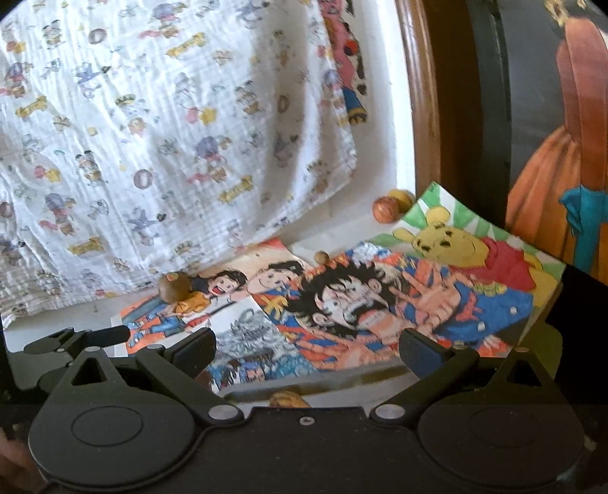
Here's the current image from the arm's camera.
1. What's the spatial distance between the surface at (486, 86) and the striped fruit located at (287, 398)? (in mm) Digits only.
834
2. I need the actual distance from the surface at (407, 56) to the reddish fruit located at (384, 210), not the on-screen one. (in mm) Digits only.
382
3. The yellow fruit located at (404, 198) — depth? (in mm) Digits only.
673
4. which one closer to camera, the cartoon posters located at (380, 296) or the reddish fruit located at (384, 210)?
cartoon posters
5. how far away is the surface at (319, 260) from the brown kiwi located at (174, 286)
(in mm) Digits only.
282
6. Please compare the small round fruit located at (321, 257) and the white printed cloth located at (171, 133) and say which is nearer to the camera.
white printed cloth
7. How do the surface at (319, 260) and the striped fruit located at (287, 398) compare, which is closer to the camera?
striped fruit located at (287, 398)
